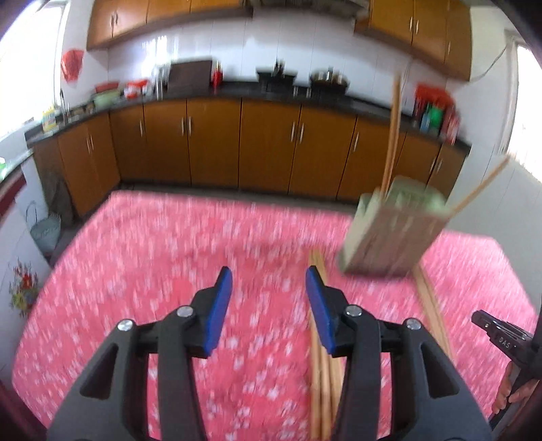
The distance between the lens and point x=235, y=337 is 21 cm.
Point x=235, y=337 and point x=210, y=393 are 8 cm apart.
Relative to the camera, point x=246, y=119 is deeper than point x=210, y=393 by 108 cm.
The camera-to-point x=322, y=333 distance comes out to 8 cm.
